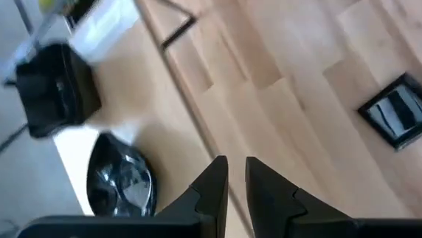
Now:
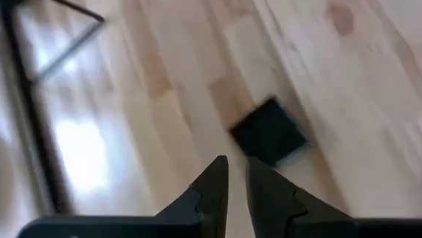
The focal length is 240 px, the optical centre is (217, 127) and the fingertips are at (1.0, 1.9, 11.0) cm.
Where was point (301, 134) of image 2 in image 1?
out of view
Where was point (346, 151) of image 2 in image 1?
out of view
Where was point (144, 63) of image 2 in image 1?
[247, 54]
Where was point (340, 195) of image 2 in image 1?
out of view
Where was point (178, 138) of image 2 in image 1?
[293, 124]
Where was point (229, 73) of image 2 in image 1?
[346, 57]
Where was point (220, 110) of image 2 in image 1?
[339, 93]
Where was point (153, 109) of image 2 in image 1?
[261, 99]
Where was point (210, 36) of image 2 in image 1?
[322, 22]
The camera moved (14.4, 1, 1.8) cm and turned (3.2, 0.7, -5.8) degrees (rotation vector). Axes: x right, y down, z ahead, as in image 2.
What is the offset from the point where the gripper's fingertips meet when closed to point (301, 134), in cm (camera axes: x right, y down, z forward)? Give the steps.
Match in image 1: out of view, so can't triangulate
Depth ≈ 22.8 cm
Right of the camera = (x - centre x) × depth / focal length = (301 - 217) × 22.8 / 240 = 8.0 cm
Down from the camera = (y - centre y) × depth / focal length = (134 - 127) × 22.8 / 240 = 0.7 cm
Offset = (right, down, depth) - fingertips = (8.0, 0.7, 22.8) - (1.0, 1.9, 11.0) = (7.0, -1.2, 11.8) cm
Would the fingertips close on that exact spot? no
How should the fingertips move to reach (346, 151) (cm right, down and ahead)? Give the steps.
Match in image 1: out of view, so can't triangulate
Depth ≈ 22.2 cm
Right of the camera = (x - centre x) × depth / focal length = (346 - 217) × 22.2 / 240 = 11.9 cm
Down from the camera = (y - centre y) × depth / focal length = (151 - 127) × 22.2 / 240 = 2.2 cm
Offset = (right, down, depth) - fingertips = (11.9, 2.2, 22.2) - (1.0, 1.9, 11.0) = (10.9, 0.3, 11.2) cm
Would the fingertips close on that exact spot? no
